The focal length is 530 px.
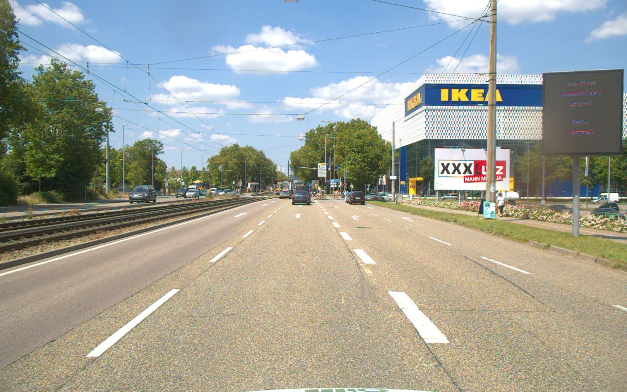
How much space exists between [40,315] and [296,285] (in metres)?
3.65

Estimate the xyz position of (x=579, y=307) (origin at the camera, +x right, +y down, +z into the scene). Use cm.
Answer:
(356, 150, 721)

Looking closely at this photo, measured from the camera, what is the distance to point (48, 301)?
7071 millimetres

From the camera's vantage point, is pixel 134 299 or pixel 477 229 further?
pixel 477 229

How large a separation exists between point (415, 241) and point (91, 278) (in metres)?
10.5

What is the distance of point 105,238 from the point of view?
572 inches

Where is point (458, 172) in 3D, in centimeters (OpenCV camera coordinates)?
(1504, -202, 5654)

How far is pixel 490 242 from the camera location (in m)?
17.4

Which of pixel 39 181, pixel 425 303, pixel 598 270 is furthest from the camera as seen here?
pixel 39 181

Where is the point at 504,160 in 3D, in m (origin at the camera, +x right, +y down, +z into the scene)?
(19.73, -3.26, 55.95)

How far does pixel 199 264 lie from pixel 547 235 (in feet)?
41.8

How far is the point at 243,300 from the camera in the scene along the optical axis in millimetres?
7394

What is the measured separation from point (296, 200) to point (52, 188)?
87.0 ft

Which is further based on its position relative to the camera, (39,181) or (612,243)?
(39,181)

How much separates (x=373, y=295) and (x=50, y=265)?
6469 millimetres

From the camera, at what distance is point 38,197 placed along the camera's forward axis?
53651mm

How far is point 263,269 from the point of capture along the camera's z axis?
1010 cm

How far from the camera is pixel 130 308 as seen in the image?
6.68 meters

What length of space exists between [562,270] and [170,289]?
26.2 feet

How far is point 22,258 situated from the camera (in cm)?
1122

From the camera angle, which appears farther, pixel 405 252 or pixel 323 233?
pixel 323 233

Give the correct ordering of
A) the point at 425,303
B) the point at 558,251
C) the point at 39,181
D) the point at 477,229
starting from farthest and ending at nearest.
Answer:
the point at 39,181 > the point at 477,229 > the point at 558,251 > the point at 425,303

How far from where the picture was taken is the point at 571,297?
7.93m
